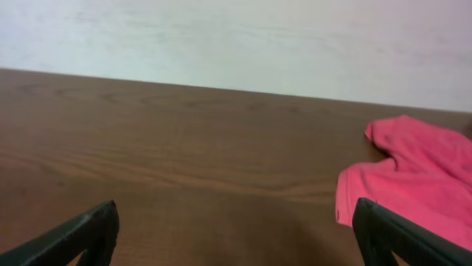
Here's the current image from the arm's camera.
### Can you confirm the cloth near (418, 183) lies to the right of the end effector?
Yes.

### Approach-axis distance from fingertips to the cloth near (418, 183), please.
20.0 cm.

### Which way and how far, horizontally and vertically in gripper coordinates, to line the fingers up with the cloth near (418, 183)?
Right: 25.5 cm, down: 13.0 cm.

